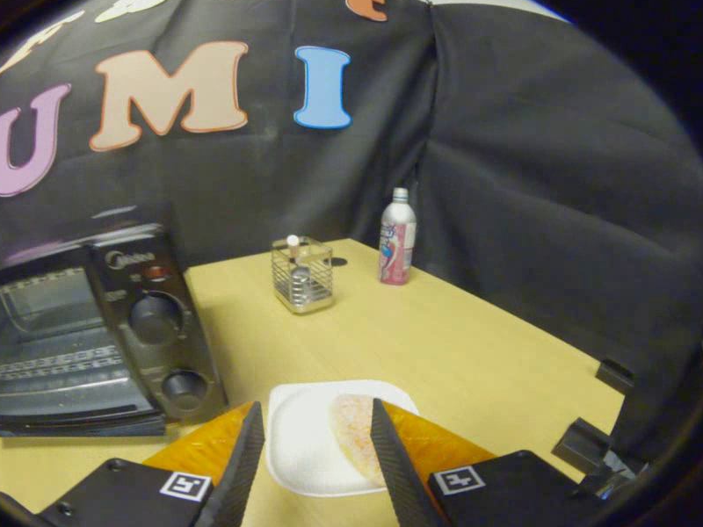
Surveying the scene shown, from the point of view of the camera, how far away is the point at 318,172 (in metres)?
0.729

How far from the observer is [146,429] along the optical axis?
153 mm

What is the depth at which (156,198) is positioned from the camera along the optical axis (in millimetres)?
519

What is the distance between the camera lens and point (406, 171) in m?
0.880

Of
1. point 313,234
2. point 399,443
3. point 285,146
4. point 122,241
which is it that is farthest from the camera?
point 313,234

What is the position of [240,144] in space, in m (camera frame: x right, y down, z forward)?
(-0.246, -0.327, 0.585)

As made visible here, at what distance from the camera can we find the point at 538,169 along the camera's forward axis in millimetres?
632

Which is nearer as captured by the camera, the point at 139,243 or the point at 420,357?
the point at 139,243

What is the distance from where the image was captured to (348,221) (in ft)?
2.742

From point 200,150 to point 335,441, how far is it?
2.174 feet

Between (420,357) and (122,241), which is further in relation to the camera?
(420,357)

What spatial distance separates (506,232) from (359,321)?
605 mm

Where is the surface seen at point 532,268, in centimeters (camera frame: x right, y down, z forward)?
(52.6, 0.0, 72.0)

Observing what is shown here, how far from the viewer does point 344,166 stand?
751 mm

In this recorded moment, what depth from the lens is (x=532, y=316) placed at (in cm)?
74.0

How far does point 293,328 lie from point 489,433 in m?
0.289

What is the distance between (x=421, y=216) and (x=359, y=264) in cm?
44.6

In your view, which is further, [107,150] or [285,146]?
[285,146]

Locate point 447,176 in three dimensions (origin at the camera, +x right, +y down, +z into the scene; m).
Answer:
(0.314, -0.327, 0.859)

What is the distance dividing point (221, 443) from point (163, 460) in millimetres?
27

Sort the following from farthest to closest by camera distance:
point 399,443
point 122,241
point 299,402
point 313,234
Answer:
1. point 313,234
2. point 299,402
3. point 122,241
4. point 399,443

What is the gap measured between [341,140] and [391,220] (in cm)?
38.6

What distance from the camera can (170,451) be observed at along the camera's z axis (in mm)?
67
